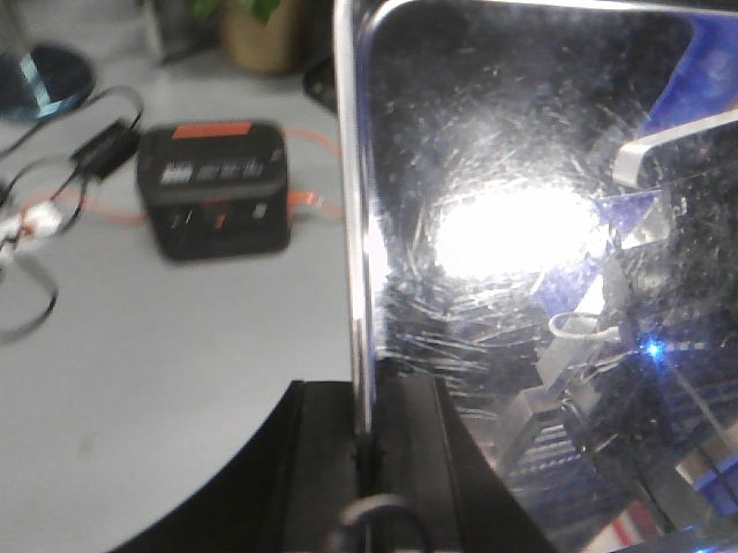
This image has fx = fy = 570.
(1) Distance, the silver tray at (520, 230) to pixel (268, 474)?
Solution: 4.4 in
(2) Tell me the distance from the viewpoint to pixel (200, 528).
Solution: 2.6 in
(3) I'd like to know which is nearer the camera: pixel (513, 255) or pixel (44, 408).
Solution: Pixel (513, 255)
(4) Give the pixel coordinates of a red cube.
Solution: Not in this picture
